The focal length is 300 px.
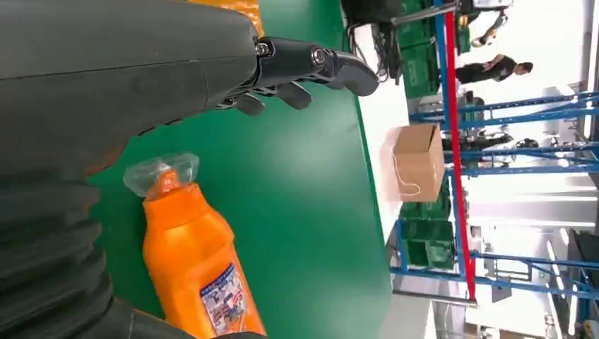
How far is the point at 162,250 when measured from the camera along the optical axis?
0.26 metres

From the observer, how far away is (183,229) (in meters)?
0.27

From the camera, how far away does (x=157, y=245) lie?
0.26m

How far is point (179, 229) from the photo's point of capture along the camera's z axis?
263 millimetres

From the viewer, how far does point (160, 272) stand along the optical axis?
0.854 feet

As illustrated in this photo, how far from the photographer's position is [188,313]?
26.6 cm

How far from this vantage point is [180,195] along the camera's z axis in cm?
26.5
